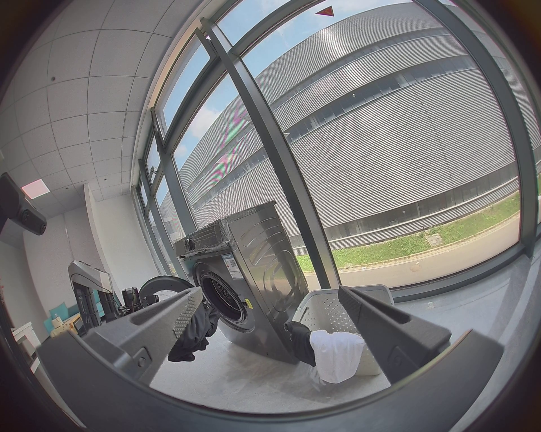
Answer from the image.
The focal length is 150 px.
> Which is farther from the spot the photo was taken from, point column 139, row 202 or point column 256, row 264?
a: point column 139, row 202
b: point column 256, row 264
a
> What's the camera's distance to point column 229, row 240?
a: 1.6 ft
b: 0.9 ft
a
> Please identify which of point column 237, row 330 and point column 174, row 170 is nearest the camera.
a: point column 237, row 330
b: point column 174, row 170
a
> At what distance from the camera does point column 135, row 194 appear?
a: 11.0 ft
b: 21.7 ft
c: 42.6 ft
a
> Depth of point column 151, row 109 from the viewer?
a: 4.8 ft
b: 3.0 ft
a
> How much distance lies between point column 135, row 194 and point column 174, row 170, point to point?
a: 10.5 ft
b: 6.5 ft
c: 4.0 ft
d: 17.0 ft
a
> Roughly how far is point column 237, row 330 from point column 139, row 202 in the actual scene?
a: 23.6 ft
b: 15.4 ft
b
